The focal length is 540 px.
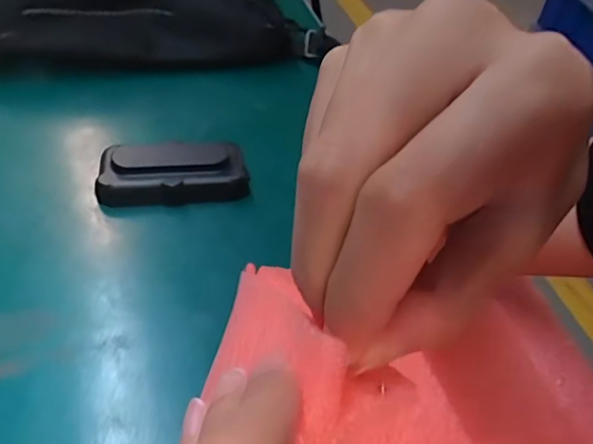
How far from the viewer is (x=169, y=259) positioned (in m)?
0.363

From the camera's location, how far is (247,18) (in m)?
0.502

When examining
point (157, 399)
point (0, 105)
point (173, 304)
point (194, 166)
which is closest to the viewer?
point (157, 399)

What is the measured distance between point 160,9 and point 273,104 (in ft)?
0.451

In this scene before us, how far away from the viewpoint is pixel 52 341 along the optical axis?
0.316 m

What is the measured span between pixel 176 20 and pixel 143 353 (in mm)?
315

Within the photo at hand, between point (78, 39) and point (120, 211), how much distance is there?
0.182 meters

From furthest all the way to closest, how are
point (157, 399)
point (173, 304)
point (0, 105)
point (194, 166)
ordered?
point (0, 105), point (194, 166), point (173, 304), point (157, 399)

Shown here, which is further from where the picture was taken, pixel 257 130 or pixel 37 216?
pixel 257 130

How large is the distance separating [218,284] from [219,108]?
183mm

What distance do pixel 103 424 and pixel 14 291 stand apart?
0.112 meters

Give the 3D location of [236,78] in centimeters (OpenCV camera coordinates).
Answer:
(-5.4, -13.0, 48.9)

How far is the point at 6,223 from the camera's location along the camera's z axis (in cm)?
37.9

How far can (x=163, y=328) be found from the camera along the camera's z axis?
328 millimetres

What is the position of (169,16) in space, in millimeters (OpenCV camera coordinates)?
(-115, -186, 490)

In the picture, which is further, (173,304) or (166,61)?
(166,61)

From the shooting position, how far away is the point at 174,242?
0.375 meters

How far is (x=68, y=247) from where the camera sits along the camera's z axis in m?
0.367

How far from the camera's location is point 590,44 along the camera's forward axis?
1.005 metres

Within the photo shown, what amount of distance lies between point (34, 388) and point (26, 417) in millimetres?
16

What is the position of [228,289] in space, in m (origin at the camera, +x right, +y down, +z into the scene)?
(-0.045, 0.045, 0.359)

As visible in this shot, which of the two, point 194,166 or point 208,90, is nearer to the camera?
point 194,166

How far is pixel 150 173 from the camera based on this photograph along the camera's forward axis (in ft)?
1.262
